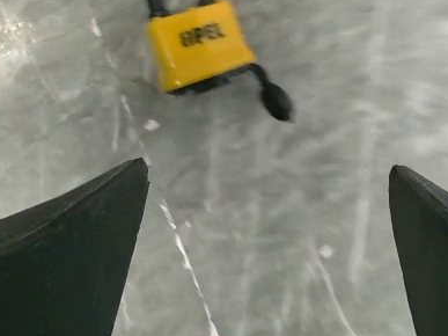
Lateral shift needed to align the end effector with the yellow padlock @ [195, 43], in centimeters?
3.9 centimeters left.
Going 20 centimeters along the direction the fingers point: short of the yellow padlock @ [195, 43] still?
No.
